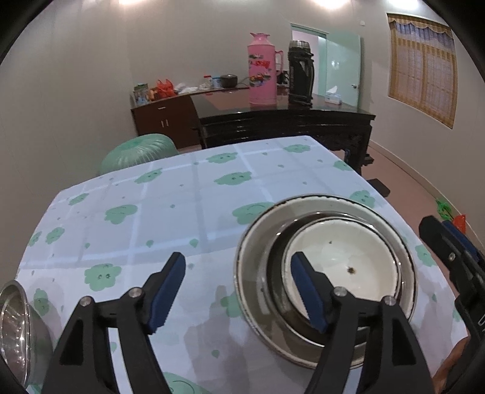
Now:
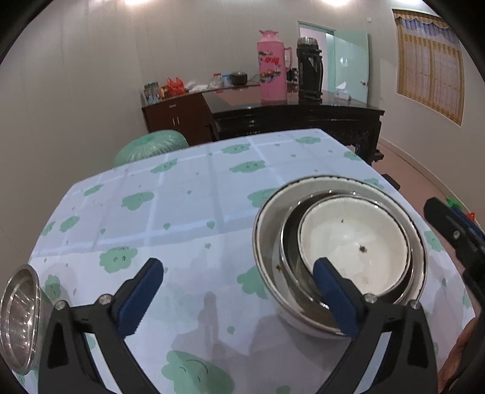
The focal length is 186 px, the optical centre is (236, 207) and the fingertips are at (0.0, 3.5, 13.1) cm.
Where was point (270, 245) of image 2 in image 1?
[254, 268]
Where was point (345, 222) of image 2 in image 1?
[333, 244]
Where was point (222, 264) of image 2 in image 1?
[204, 285]
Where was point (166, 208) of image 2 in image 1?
[149, 222]
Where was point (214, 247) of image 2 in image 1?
[197, 267]
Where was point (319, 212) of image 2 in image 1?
[307, 235]
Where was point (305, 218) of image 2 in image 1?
[292, 242]
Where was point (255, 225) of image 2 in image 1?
[239, 245]
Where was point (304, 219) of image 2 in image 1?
[291, 243]
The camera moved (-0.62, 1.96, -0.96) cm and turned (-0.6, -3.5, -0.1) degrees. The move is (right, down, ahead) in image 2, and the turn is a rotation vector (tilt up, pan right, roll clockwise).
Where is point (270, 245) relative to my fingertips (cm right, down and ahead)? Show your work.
Match in image 1: (254, 268)
Lens distortion: too large to triangulate
Depth ≈ 14.0 cm
Right of the camera = (x − centre x) × depth / focal length = (270 − 236) × 14.0 / 186 = 2.6 cm
Down from the camera = (y − centre y) × depth / focal length = (245 − 207) × 14.0 / 186 = 2.9 cm
Offset = (right, down, depth) − fingertips = (2.6, 2.9, 14.0) − (0.0, 3.5, 13.1) = (2.6, -0.6, 0.9) cm
Between the fingers? maybe
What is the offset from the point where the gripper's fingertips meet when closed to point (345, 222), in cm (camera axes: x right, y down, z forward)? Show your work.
Match in image 1: (333, 244)
Lens distortion: too large to triangulate
Depth ≈ 17.1 cm
Right of the camera ≈ 11.4 cm
Down from the camera ≈ 1.6 cm
Offset = (right, down, depth) − fingertips = (11.4, 1.6, 17.1) − (0.0, 3.5, 13.1) = (11.4, -1.9, 4.0) cm
Between the fingers? no
